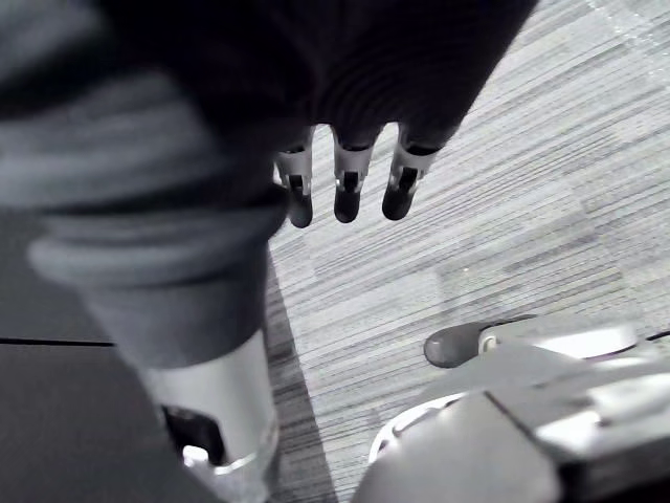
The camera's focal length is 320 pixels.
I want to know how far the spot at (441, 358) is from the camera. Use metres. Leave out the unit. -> 0.509
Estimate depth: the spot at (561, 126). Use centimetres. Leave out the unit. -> 52.3
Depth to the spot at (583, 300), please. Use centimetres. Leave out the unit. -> 47.3
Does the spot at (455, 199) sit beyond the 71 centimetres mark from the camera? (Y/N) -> N
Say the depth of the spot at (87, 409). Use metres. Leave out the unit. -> 0.258
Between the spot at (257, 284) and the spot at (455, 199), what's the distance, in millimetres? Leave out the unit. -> 557
